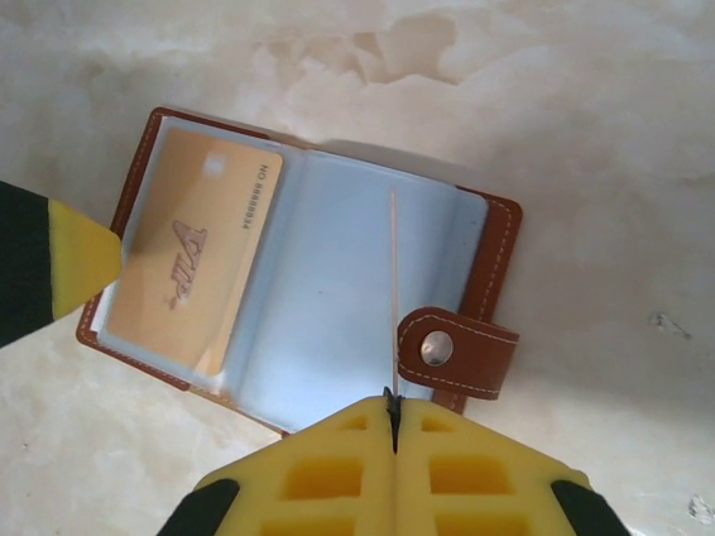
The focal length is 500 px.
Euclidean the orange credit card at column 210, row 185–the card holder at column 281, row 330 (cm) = 6
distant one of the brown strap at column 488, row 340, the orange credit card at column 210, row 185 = orange credit card
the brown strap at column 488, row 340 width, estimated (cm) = 2
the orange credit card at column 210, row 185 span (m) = 0.08
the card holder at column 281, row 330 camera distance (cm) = 16
